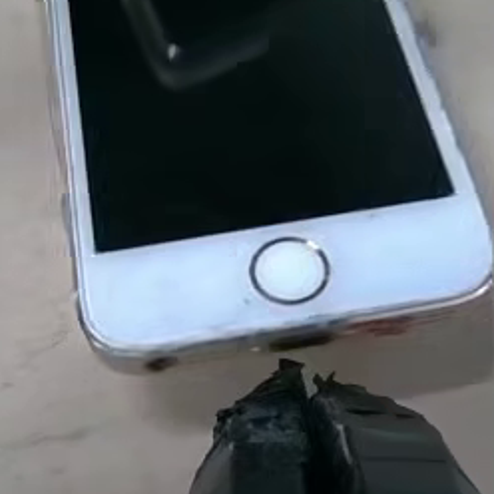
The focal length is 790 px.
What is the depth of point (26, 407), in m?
0.111
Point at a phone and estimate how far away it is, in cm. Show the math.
Location: (269, 194)
Endpoints: (55, 127), (430, 71)
Span in the image = √((430 − 55)² + (127 − 71)²) = 379 px
True span ≈ 5.8 cm
Distance from the camera = focal length × true span ÷ span in the image = 790 × 5.8 ÷ 379 = 12.1 cm
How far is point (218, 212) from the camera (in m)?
0.111
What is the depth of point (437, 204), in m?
0.111
